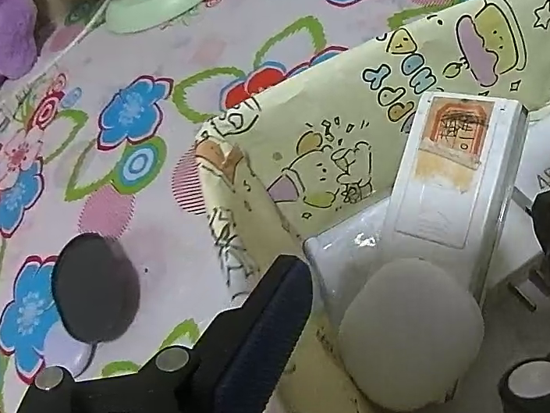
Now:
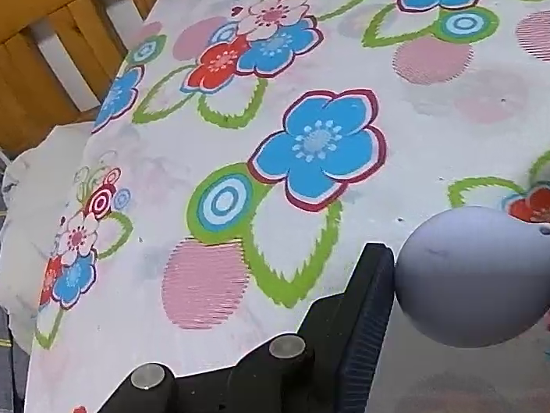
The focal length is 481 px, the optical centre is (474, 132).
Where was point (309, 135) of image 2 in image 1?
[25, 307]
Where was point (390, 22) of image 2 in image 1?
[87, 166]
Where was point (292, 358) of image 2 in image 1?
on the gripper
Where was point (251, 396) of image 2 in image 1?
on the gripper
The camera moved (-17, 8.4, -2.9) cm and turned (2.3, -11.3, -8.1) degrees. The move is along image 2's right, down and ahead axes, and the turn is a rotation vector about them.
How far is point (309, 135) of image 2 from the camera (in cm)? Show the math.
In image 1: (25, 307)
Lens distortion: too large to triangulate
Depth ≈ 27.8 cm
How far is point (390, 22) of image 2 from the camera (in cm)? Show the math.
In image 1: (87, 166)
Lens distortion: too large to triangulate
Depth ≈ 35.5 cm
